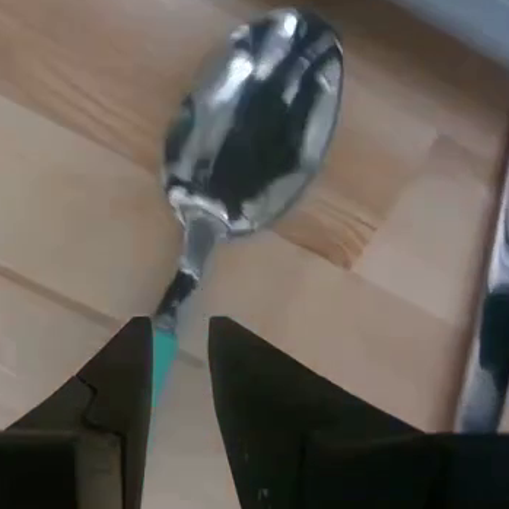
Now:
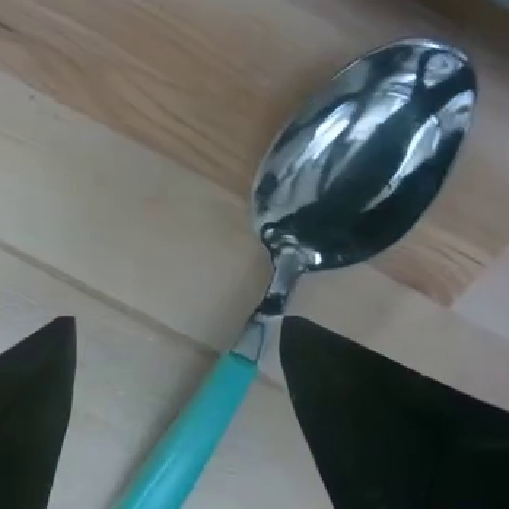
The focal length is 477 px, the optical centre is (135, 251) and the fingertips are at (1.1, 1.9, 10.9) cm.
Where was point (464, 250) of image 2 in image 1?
[356, 215]
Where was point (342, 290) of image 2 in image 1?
[252, 259]
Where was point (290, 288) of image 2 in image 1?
[203, 259]
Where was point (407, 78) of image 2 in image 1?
[281, 45]
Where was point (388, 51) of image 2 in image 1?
[264, 20]
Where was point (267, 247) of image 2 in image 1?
[178, 217]
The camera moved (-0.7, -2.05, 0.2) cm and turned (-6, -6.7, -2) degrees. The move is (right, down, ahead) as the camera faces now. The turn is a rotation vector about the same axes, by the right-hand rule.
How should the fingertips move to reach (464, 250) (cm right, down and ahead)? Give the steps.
Match in image 1: (356, 215)
Lens distortion: small
Corrected for the turn = (356, 215) rotated by (6, 6.7, 2) degrees = (434, 170)
Disparity in y = 170 - 250 = -80 px
Pixels from centre = 170 - 251 = -81 px
Depth = (focal length * move down - pixels from centre * move ahead) / disparity = (477 * (-2.05) - (-81) * 0.2) / (-80) = (-977.85 - (-16.2)) / (-80) = -961.65 / (-80) = 12.0 cm
Right of the camera = (x - centre x) * depth / focal length = (464 - 135) * 12.0 / 477 = 8.3 cm
Down from the camera = (y - centre y) * depth / focal length = (250 - 251) * 12.0 / 477 = 0.0 cm
From the fingertips = (right, down, depth) - fingertips = (8.3, 0.0, 12.0) - (1.1, 1.9, 10.9) = (7.2, -1.9, 1.1) cm
Between the fingers? no
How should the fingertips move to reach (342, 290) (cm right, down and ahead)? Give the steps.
Match in image 1: (252, 259)
Lens distortion: small
Corrected for the turn = (252, 259) rotated by (6, 6.7, 2) degrees = (314, 214)
Disparity in y = 214 - 290 = -76 px
Pixels from centre = 214 - 251 = -37 px
Depth = (focal length * move down - pixels from centre * move ahead) / disparity = (477 * (-2.05) - (-37) * 0.2) / (-76) = (-977.85 - (-7.4)) / (-76) = -970.45 / (-76) = 12.8 cm
Right of the camera = (x - centre x) * depth / focal length = (342 - 135) * 12.8 / 477 = 5.6 cm
Down from the camera = (y - centre y) * depth / focal length = (290 - 251) * 12.8 / 477 = 1.0 cm
From the fingertips = (right, down, depth) - fingertips = (5.6, 1.0, 12.8) - (1.1, 1.9, 10.9) = (4.5, -0.9, 1.9) cm
Between the fingers? no
